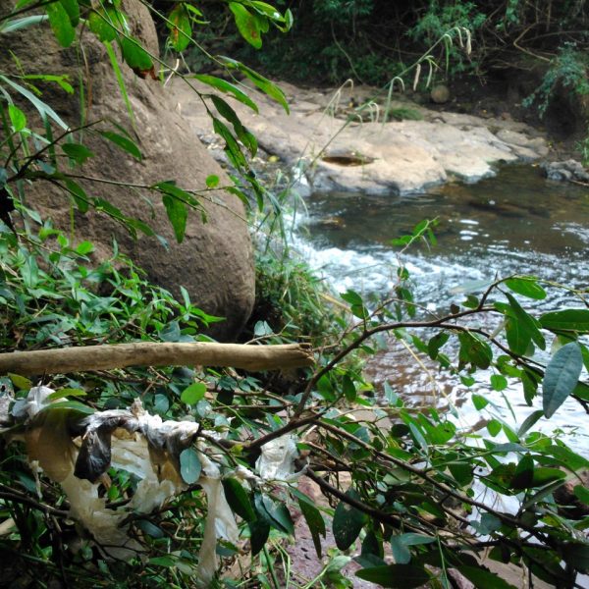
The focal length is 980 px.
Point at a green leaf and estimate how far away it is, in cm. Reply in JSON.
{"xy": [120, 80], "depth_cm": 204.5}
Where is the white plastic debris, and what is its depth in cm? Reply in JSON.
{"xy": [213, 520], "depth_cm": 180.0}
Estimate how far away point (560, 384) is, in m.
1.709
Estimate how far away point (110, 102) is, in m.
2.790
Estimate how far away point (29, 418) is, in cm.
181.0
